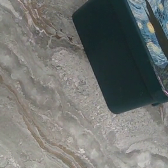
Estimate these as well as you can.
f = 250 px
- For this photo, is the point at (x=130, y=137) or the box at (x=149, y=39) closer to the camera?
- The box at (x=149, y=39)
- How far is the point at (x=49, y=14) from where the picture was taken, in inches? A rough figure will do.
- 10 inches
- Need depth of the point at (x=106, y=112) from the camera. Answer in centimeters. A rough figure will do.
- 26 centimeters
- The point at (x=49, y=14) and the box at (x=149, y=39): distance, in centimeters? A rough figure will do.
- 11 centimeters
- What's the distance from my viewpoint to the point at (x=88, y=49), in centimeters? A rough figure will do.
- 27 centimeters
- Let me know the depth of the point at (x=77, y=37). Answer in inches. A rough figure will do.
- 11 inches
